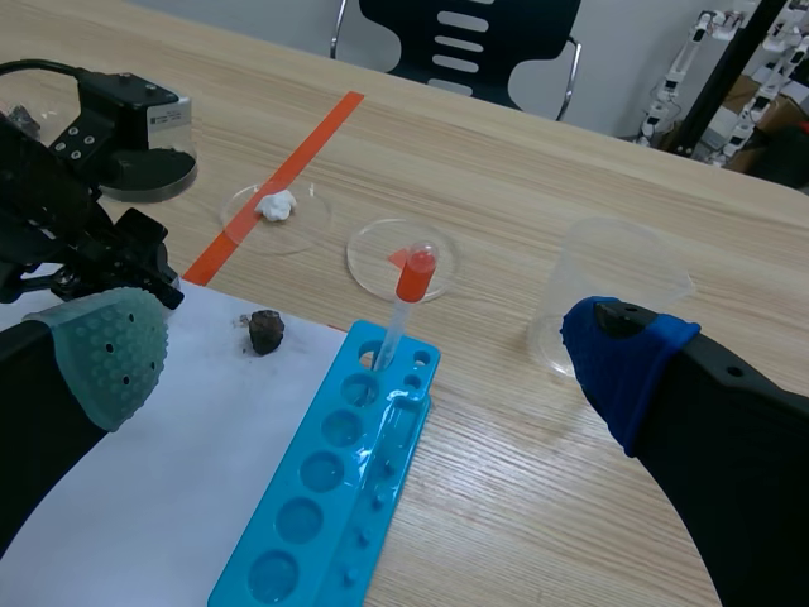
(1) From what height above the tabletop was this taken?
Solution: The camera is at 11.4 inches.
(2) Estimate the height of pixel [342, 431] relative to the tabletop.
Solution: Its height is 2.7 inches.
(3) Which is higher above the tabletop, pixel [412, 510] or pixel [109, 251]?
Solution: It's pixel [109, 251].
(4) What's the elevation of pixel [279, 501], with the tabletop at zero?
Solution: Its height is 2.8 inches.
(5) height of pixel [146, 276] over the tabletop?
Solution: It's 2.6 inches up.
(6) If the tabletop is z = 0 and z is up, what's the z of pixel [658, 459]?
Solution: It's 8.2 inches up.
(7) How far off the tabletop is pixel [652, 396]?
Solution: Its height is 8.5 inches.
